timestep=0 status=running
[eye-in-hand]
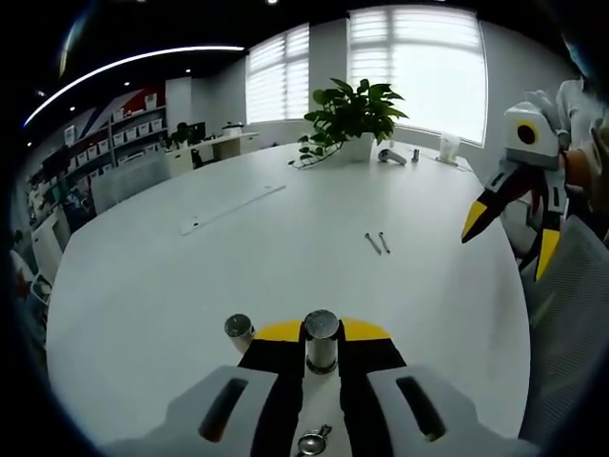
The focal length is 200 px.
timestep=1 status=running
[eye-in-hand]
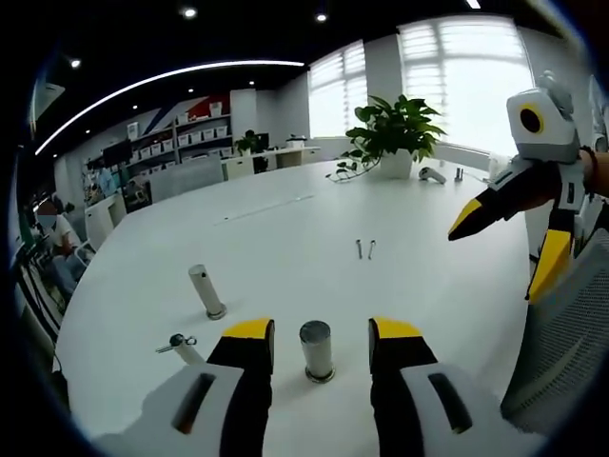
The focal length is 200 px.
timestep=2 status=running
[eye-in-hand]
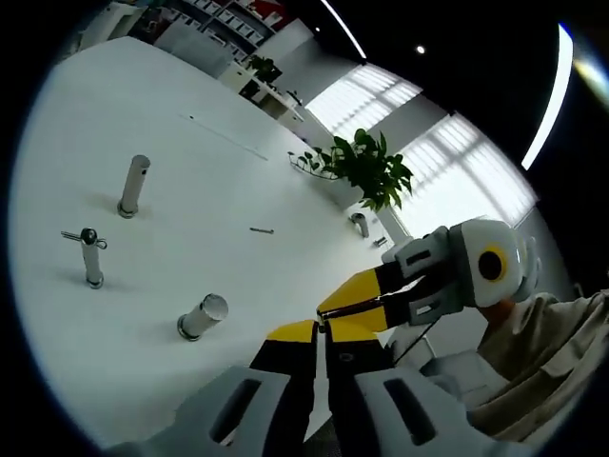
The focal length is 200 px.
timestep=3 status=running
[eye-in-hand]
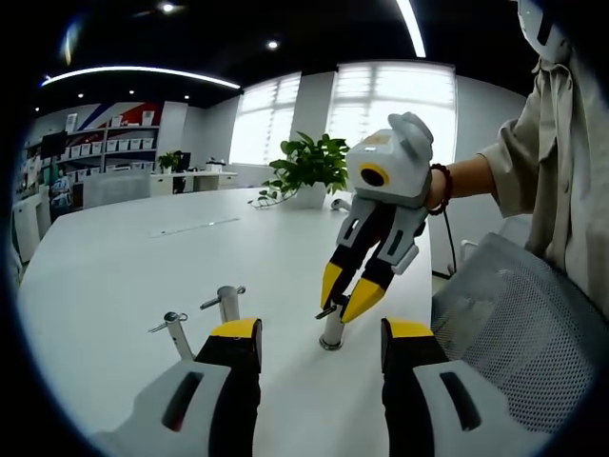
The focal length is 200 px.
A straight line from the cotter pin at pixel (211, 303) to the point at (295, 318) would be 0.118 m long.
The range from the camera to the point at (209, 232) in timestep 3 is 0.465 m.
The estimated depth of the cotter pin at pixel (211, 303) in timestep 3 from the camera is 0.153 m.
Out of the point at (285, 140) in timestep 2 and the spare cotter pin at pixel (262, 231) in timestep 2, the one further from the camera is the point at (285, 140) in timestep 2.
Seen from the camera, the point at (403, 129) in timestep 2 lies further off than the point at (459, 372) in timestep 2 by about 1.507 m.
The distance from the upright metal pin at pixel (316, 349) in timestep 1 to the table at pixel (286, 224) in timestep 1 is 0.328 m.
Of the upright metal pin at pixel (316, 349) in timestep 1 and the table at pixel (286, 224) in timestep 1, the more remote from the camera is the table.
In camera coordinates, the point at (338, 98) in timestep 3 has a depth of 2.441 m.
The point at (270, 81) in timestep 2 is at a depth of 2.743 m.
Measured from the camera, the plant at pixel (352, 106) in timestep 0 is 0.663 m away.
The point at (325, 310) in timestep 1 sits 0.208 m from the camera.
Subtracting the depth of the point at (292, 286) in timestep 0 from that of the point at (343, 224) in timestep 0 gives 0.122 m.
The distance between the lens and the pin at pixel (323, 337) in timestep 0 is 0.104 m.
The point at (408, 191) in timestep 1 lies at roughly 0.602 m from the camera.
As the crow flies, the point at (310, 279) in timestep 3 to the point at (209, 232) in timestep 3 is 0.305 m.
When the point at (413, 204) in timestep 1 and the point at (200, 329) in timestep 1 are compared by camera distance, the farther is the point at (413, 204) in timestep 1.
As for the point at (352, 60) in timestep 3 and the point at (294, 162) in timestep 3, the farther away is the point at (352, 60) in timestep 3.
